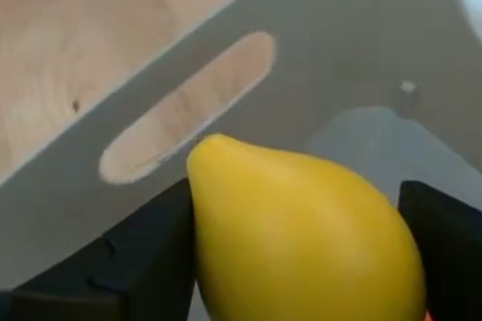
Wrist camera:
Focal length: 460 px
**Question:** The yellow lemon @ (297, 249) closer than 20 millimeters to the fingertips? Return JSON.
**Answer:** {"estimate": false}

